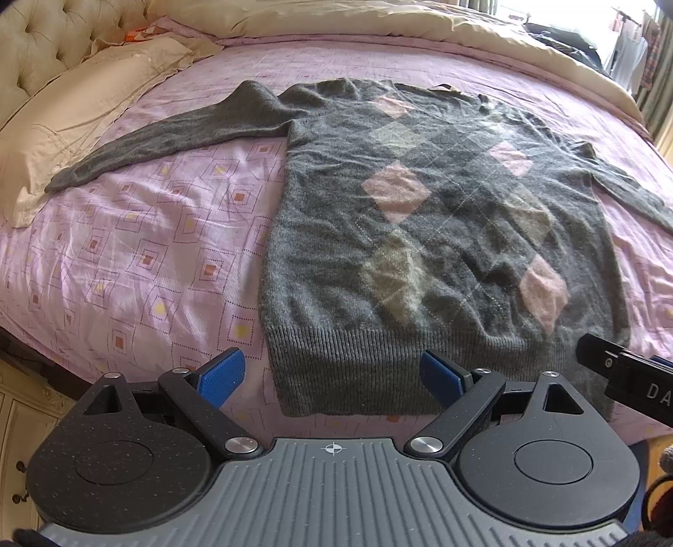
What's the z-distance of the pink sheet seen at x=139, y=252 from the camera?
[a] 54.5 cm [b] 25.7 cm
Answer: b
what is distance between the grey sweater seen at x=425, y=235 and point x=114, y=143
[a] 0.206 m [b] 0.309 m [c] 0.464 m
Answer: c
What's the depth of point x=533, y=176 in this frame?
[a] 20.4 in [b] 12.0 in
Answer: b
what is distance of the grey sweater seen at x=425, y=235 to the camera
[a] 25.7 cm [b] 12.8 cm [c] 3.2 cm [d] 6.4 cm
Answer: a
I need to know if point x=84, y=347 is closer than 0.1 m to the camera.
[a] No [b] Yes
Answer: a
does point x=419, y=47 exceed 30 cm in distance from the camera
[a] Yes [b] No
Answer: a
